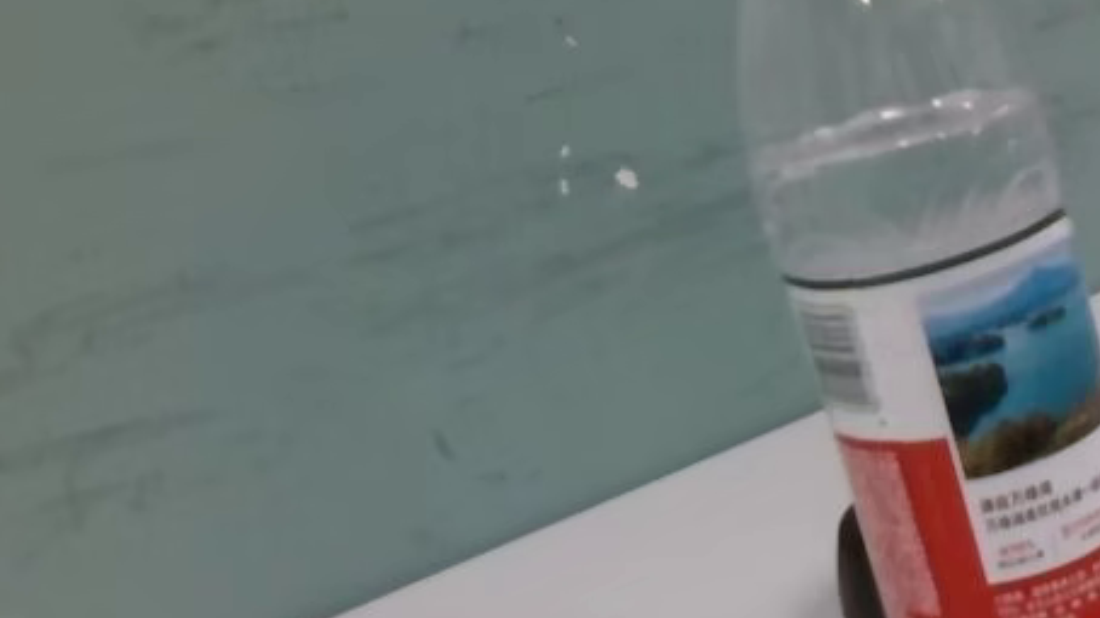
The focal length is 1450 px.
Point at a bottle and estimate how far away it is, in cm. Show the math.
Location: (904, 170)
Edges: (798, 314), (1069, 230)
Size in pixels = √((1069 − 798)² + (314 − 230)²) = 284 px
Physical size ≈ 5.9 cm
Distance from the camera = focal length × physical size / size in pixels = 1450 × 5.9 / 284 = 30.1 cm
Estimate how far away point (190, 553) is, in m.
0.549
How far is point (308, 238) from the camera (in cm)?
54.7
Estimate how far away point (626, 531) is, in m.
0.567
